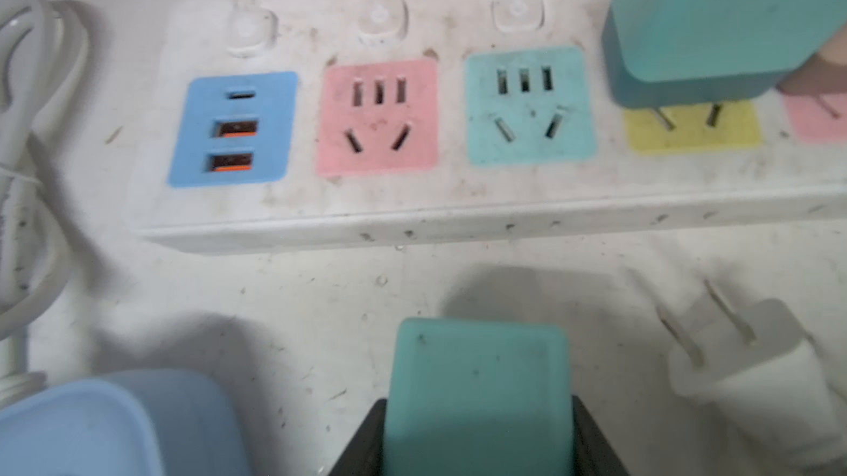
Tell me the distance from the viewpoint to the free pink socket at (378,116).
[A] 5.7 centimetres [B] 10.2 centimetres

[B]

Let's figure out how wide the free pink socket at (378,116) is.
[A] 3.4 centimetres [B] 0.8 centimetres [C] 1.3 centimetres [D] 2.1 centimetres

[A]

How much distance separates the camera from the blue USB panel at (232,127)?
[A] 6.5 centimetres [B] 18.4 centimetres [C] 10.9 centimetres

[C]

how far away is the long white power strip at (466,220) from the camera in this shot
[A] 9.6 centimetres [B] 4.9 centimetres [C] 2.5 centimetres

[A]

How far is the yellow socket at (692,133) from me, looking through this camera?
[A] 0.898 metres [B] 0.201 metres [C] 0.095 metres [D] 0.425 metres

[C]

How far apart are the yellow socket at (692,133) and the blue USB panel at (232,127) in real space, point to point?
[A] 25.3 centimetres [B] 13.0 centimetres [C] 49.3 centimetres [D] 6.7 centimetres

[B]

